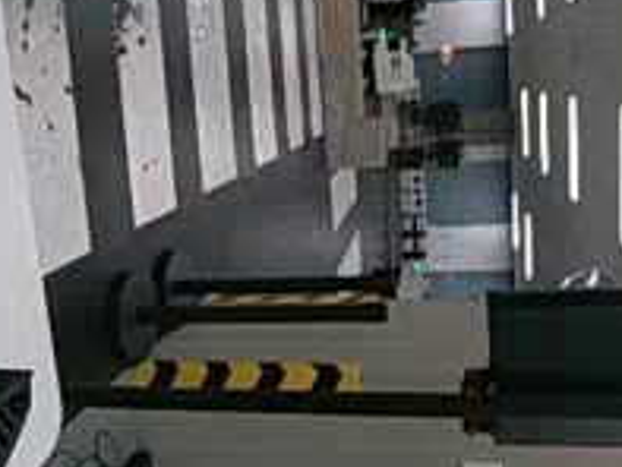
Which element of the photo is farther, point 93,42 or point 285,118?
point 285,118

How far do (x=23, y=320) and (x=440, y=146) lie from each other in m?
13.501

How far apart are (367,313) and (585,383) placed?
0.891 m

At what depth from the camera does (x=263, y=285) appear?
269.1 centimetres

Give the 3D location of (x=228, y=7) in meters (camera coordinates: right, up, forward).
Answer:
(-0.438, 1.202, 3.547)

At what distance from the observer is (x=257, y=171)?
160.41 inches

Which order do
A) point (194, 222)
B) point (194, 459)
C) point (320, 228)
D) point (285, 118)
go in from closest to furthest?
point (194, 459)
point (194, 222)
point (285, 118)
point (320, 228)

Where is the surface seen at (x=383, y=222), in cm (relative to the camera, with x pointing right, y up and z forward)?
(128.7, 21.7, 1241.4)

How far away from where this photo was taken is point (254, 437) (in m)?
2.354

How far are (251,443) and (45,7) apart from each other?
5.026 feet

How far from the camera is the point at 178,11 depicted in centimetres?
287.3

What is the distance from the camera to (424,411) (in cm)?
140.5

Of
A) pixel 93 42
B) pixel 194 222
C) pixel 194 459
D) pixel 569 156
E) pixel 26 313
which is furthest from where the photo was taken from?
pixel 569 156

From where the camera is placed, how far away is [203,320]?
2.323 meters

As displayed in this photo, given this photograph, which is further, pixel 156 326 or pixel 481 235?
pixel 481 235

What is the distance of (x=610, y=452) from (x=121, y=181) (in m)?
1.774

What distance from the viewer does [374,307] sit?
2.221m

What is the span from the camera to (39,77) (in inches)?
72.60

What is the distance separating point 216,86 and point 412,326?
5.032 ft

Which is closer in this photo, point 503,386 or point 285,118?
point 503,386

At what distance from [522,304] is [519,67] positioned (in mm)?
11896

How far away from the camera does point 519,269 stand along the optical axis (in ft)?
43.651

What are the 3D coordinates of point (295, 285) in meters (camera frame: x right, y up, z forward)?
(-0.064, -0.196, 2.663)
